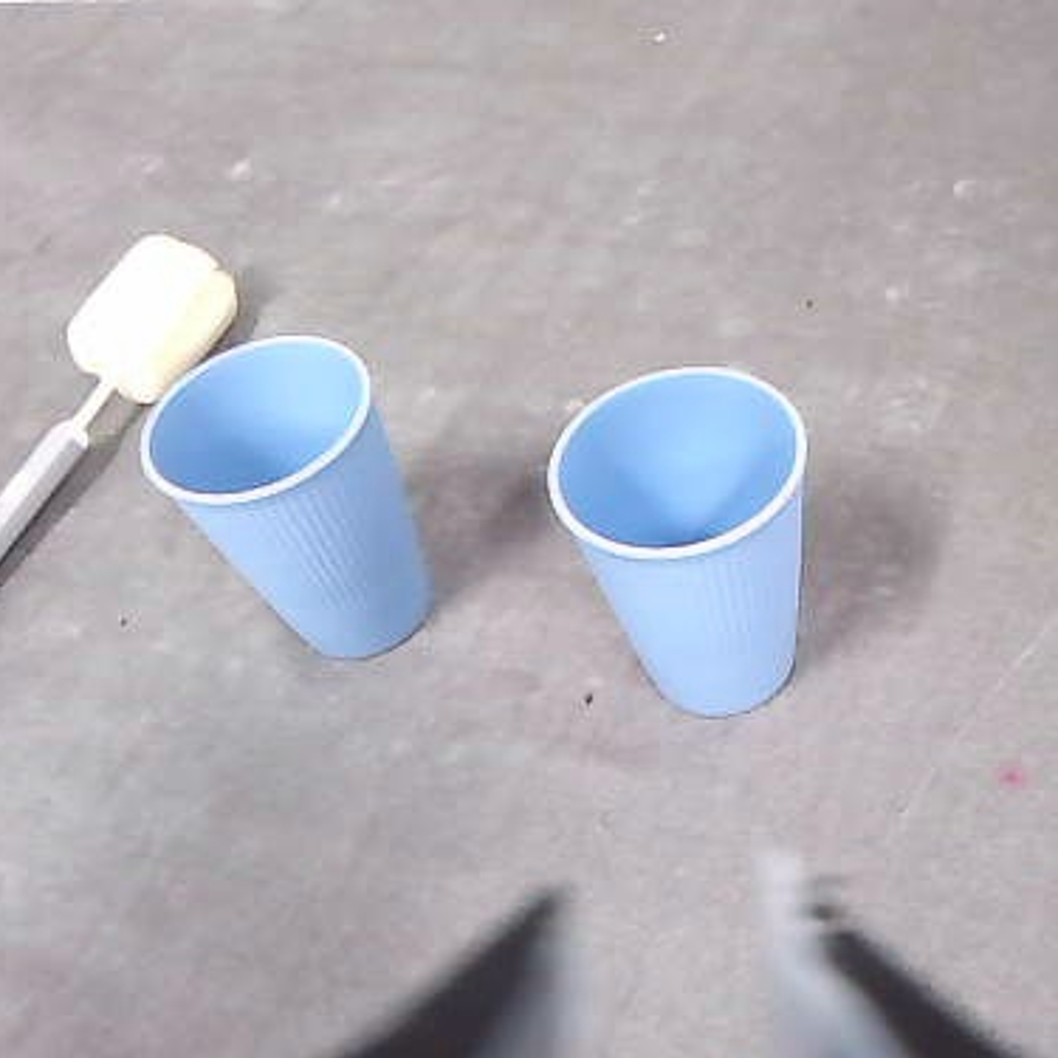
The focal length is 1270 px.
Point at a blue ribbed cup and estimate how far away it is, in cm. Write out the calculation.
Pixel: (260, 444)
Endpoints: (201, 364), (430, 602)
Apparent size = √((430 - 201)² + (602 - 364)²) = 330 px
True size ≈ 12.0 cm
Distance = focal length · true size / apparent size = 1270 · 12.0 / 330 = 46.2 cm
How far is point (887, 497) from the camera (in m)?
0.52
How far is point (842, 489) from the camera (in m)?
0.52
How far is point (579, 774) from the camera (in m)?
0.46
